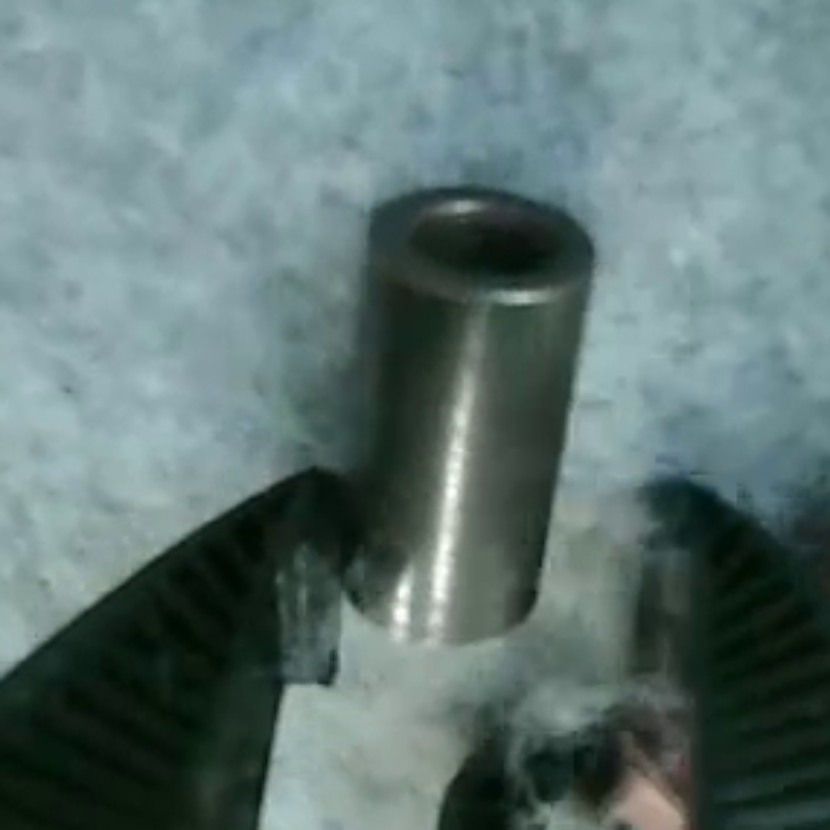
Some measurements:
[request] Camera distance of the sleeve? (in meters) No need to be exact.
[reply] 0.10
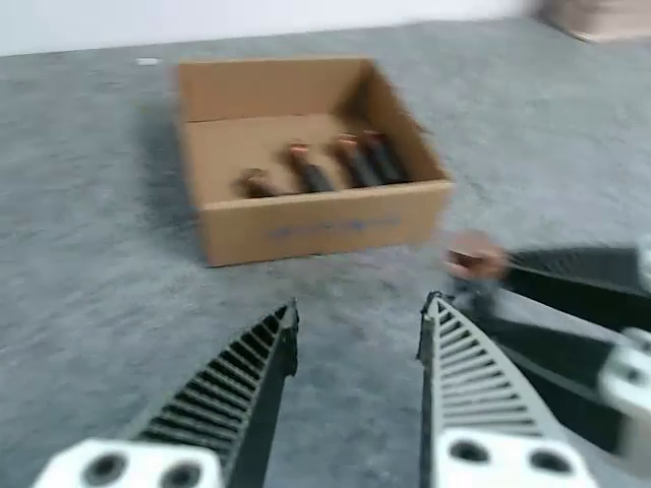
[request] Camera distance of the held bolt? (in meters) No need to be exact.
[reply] 0.16
